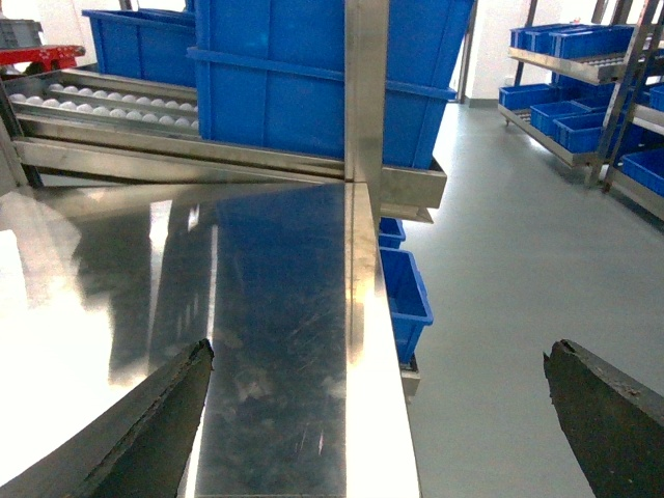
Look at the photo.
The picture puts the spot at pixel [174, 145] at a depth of 75.8 centimeters.
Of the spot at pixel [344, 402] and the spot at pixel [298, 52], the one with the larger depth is the spot at pixel [298, 52].
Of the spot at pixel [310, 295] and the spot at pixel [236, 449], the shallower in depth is the spot at pixel [236, 449].
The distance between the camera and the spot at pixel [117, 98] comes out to 106.9 centimeters.
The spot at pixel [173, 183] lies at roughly 76.0 centimeters from the camera.
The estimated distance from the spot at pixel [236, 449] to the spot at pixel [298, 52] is 65.4 centimeters.
